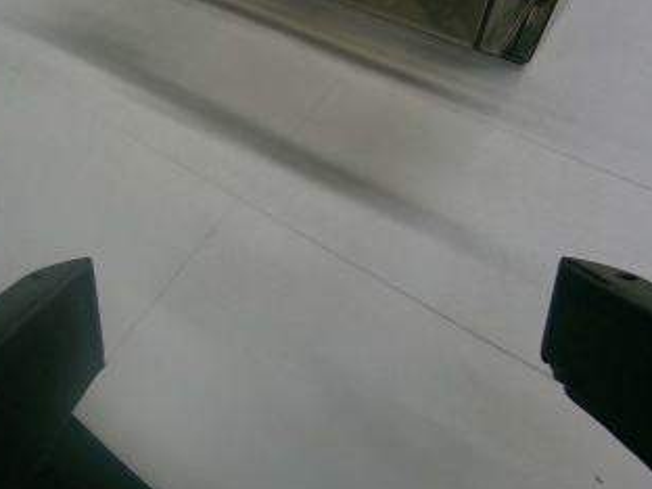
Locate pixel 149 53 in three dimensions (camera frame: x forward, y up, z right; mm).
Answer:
(244, 107, -99)

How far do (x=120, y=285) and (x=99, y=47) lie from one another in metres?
0.152

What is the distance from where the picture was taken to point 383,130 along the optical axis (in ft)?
0.710

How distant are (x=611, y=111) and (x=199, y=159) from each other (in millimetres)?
189

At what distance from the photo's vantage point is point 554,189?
201 mm

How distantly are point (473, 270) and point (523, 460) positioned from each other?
0.223 ft

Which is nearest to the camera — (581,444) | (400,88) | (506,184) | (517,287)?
(581,444)

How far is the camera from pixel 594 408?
92mm

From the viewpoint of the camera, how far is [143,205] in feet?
0.661

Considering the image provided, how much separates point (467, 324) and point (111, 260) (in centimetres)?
14.8

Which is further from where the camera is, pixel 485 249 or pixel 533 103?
pixel 533 103

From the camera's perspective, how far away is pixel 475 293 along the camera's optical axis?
181mm

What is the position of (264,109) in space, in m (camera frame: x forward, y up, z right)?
(0.224, 0.067, -0.031)

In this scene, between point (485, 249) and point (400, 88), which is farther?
point (400, 88)

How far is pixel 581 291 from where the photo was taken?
0.309ft

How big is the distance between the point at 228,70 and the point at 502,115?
13.8 centimetres

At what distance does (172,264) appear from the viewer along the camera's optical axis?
0.618ft

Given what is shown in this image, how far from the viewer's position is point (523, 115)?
218 mm

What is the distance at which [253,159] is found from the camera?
0.693 feet

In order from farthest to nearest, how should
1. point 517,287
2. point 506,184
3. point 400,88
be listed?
point 400,88 > point 506,184 > point 517,287

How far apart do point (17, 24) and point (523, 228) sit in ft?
1.002

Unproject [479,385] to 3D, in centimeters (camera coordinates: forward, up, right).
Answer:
(16.6, -5.0, 5.4)
